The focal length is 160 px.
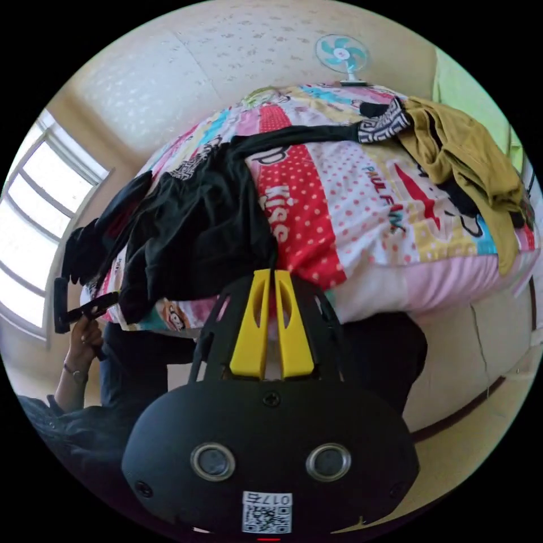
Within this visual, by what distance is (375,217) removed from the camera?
0.140 metres

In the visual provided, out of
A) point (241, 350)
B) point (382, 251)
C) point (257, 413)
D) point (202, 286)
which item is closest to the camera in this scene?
point (257, 413)

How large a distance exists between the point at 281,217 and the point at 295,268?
0.228 feet

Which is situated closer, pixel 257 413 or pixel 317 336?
pixel 257 413

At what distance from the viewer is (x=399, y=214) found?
0.133 m

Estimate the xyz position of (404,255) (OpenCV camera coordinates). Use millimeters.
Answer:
(133, -21, 124)

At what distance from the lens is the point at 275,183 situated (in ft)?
0.702

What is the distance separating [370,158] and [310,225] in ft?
0.610

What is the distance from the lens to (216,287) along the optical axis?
0.176 m

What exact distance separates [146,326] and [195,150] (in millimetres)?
635

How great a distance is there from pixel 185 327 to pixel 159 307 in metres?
0.059

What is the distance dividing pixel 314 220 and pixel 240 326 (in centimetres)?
14.1

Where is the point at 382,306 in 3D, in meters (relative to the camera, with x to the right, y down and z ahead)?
(0.110, 0.029, 0.131)

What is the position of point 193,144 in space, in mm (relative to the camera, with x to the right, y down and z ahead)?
(-364, -622, 533)

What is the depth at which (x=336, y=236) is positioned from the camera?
0.482ft

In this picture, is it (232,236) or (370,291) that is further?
(232,236)

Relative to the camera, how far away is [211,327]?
0.075 meters

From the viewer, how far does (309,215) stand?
0.172 m

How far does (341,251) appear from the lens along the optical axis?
143mm

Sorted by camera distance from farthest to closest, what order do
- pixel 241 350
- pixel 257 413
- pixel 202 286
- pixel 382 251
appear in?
pixel 202 286 → pixel 382 251 → pixel 241 350 → pixel 257 413

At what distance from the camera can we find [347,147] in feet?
0.694

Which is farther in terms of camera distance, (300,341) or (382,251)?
(382,251)

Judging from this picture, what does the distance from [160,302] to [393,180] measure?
39.4 centimetres
